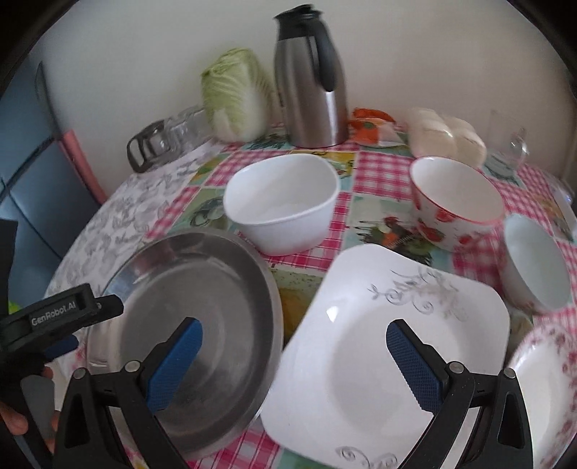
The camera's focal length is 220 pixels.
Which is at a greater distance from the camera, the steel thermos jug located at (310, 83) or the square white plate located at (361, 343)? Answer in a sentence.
My answer is the steel thermos jug.
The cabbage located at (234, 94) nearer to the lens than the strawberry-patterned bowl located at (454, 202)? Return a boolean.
false
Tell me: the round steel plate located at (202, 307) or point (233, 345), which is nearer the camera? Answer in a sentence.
That's point (233, 345).
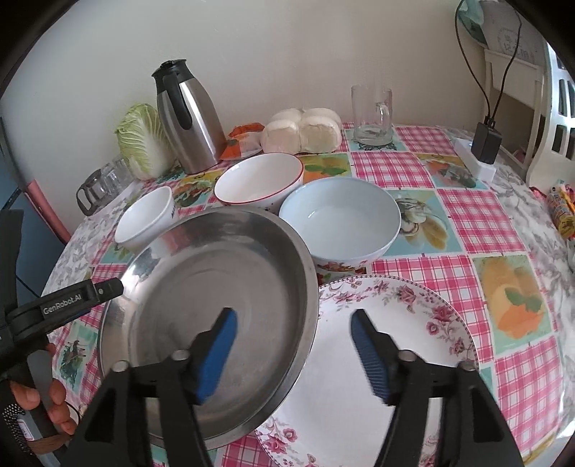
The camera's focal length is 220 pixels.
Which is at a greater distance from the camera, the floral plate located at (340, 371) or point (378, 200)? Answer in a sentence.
My answer is point (378, 200).
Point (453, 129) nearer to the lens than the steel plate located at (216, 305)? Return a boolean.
false
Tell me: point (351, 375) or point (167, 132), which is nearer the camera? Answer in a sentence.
That's point (351, 375).
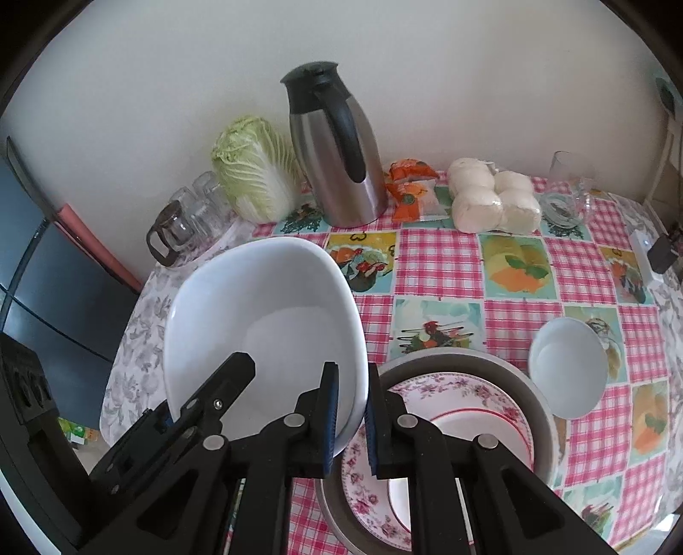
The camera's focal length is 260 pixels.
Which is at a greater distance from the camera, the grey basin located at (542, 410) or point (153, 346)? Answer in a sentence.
My answer is point (153, 346).
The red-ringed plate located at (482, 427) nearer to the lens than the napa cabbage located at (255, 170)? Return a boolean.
true
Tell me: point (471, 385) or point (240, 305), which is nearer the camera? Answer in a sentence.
That's point (240, 305).
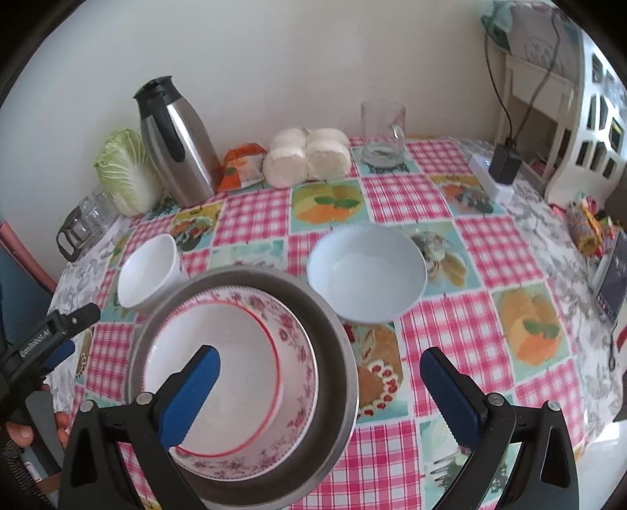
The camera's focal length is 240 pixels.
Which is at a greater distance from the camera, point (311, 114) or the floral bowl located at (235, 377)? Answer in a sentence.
My answer is point (311, 114).
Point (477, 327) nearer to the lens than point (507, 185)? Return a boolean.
true
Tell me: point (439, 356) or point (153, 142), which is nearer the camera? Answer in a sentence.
That's point (439, 356).
